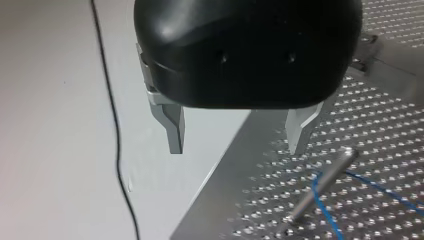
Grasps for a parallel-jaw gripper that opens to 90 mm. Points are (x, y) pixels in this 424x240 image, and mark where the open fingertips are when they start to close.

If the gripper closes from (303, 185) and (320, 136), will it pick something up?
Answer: No

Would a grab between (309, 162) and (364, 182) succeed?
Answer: Yes

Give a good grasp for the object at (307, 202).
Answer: [[329, 192], [336, 148]]

